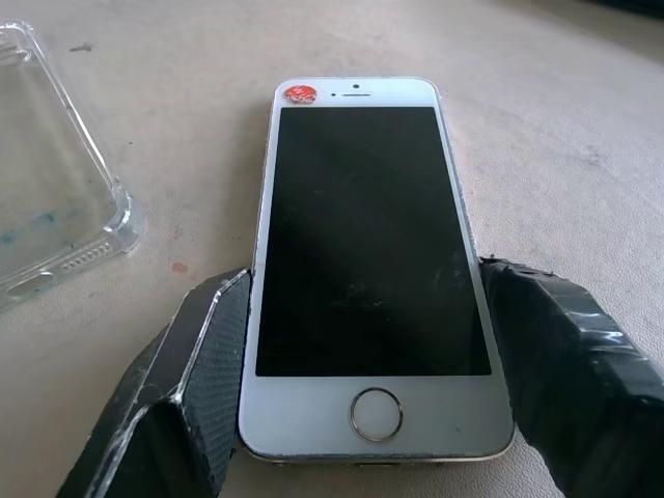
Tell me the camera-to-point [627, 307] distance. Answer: 10.5 centimetres
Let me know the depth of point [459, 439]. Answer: 7.8 centimetres
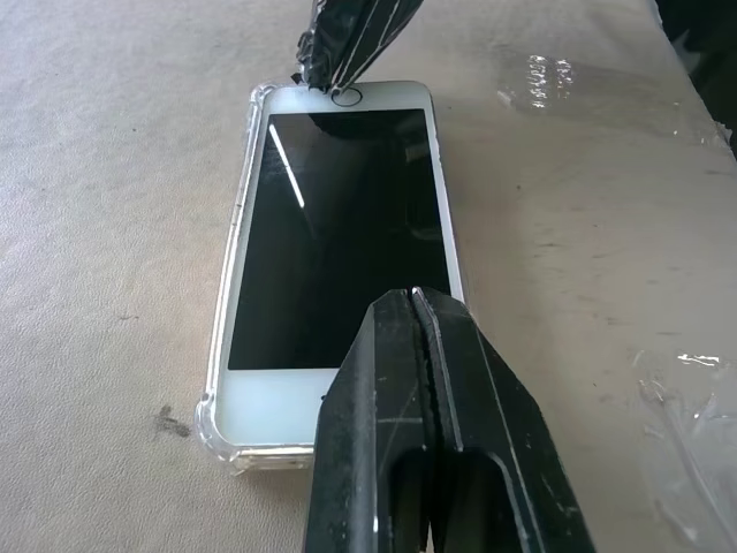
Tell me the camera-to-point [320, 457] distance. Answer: 5.7 centimetres
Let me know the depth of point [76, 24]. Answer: 17.4 centimetres
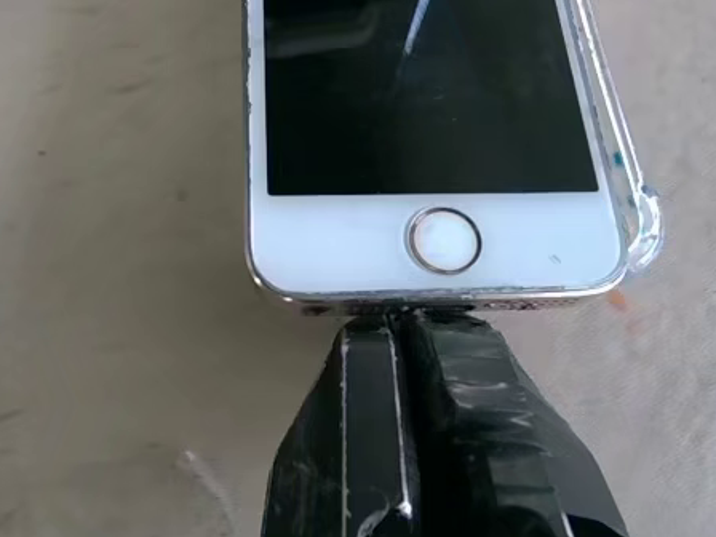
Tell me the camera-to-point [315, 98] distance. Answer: 10.0 centimetres
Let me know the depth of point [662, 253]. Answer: 11.9 centimetres
